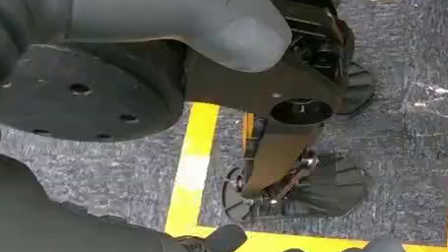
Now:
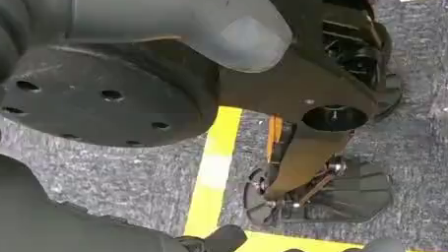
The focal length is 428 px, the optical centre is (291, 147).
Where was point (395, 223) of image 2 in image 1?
[370, 216]
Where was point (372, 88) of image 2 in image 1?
[336, 82]
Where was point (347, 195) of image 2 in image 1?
[322, 190]
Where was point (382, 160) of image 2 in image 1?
[357, 156]
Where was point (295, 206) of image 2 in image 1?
[273, 202]
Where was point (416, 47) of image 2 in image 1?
[386, 45]
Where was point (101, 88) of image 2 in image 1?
[69, 81]
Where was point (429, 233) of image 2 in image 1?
[403, 225]
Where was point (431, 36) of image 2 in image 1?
[401, 34]
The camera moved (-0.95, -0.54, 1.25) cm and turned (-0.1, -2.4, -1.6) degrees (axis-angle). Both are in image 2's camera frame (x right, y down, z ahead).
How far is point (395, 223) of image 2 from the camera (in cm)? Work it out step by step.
In image 1: (370, 216)
Lens distortion: small
Without the rotation = (370, 216) rotated by (0.1, 2.4, 1.6) degrees = (387, 218)
Parallax in x = 387 - 395 = -8 px, too small to triangulate
Estimated depth: about 65.1 cm
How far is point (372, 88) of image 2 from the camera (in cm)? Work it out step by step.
In image 1: (336, 82)
Lens distortion: small
Without the rotation = (336, 82) rotated by (0.1, 2.4, 1.6) degrees = (356, 82)
Parallax in x = 356 - 372 = -16 px
Pixels from centre = 356 - 291 = 65 px
Depth = (focal length * move right - pixels from centre * move ahead) / parallax = (428 * (-0.95) - 65 * 1.25) / (-16) = (-406.6 - 81.25) / (-16) = -487.85 / (-16) = 30.5 cm
